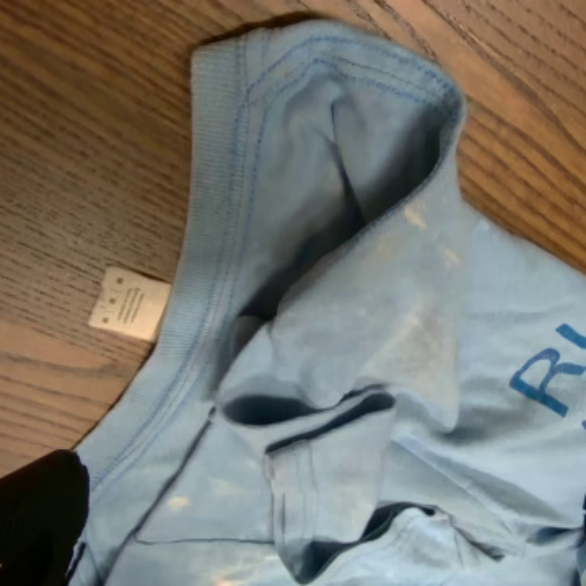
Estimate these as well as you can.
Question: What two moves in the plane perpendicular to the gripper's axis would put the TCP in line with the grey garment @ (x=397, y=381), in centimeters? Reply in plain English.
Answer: Go 2.3 cm right and 5.0 cm down.

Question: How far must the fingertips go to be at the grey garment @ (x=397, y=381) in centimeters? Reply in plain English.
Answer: I'd put it at 11.4 cm.

